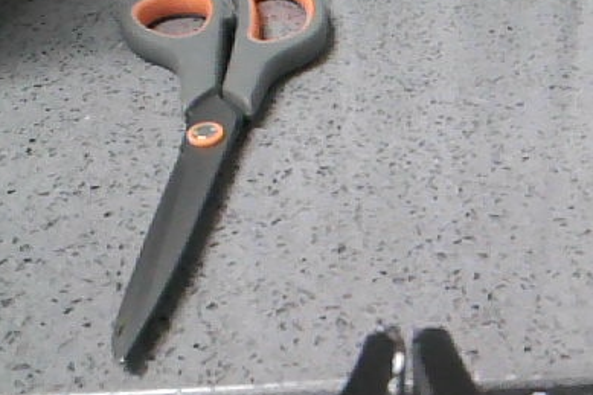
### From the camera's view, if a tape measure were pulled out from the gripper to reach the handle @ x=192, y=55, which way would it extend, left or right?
Left

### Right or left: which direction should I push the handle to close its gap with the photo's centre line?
Right

